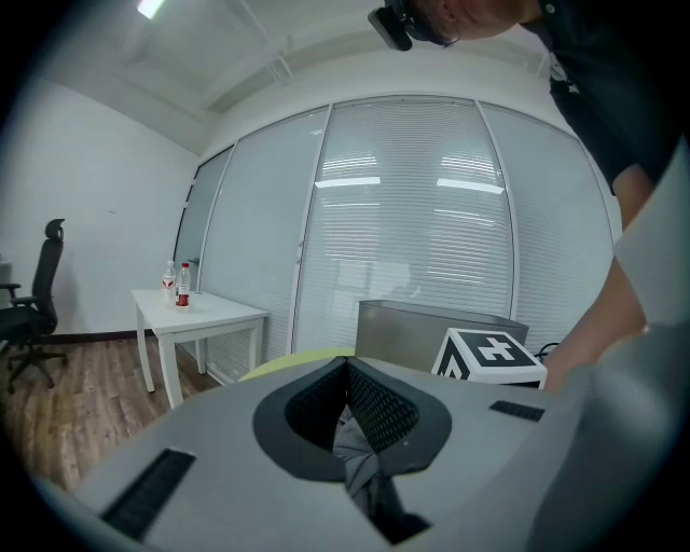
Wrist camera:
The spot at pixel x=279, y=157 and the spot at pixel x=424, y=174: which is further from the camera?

The spot at pixel x=279, y=157.

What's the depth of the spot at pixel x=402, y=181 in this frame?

0.744 m.

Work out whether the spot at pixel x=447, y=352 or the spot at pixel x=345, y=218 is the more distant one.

The spot at pixel x=345, y=218.

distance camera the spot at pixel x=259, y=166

1.056 m.

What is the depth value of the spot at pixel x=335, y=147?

0.880 m.

